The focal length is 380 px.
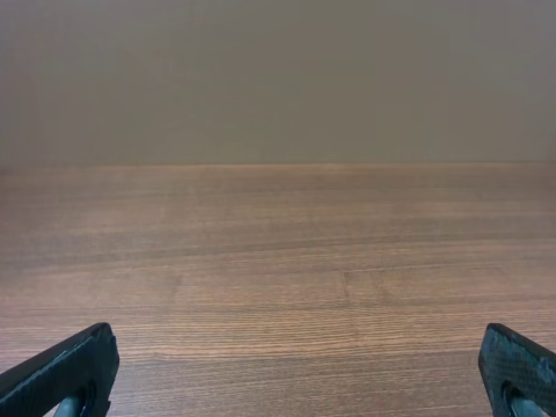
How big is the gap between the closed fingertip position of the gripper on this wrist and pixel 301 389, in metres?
0.198

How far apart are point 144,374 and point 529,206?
19.86 inches

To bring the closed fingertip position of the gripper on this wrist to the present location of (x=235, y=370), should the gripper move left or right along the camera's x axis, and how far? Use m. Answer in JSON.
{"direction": "left", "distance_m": 0.037}

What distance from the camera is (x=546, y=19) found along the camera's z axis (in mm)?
503

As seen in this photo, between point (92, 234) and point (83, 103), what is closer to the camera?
point (92, 234)

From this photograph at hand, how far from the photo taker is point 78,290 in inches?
14.33

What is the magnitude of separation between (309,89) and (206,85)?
0.491ft

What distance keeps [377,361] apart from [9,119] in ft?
1.991

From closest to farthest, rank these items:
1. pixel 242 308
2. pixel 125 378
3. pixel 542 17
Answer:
pixel 125 378, pixel 242 308, pixel 542 17

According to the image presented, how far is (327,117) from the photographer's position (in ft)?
1.894

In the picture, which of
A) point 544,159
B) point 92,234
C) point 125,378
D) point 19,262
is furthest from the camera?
point 544,159

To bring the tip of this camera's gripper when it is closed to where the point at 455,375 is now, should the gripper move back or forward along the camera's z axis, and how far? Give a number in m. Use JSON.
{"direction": "forward", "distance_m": 0.177}

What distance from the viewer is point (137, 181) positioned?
567mm

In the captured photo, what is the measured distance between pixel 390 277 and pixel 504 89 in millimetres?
391

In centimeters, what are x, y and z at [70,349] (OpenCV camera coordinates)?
(-4.3, 2.9, 8.0)

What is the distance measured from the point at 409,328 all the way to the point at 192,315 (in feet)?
0.613

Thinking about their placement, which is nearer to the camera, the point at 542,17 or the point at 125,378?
the point at 125,378

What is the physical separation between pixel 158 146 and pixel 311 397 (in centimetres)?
45.9

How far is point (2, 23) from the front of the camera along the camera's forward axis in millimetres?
509

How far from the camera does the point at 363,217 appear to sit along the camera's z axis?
0.471 metres

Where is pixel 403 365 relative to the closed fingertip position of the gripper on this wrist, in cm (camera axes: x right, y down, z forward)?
(9.1, 8.6, 18.7)

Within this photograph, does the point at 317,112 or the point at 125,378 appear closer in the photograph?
the point at 125,378

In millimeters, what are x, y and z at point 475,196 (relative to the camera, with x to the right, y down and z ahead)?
(282, -17, 518)

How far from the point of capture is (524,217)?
466mm

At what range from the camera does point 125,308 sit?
34.1 cm

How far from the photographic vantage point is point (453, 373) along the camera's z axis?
0.899 ft

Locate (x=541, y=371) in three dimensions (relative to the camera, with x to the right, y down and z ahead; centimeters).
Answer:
(5.1, 3.1, 6.9)
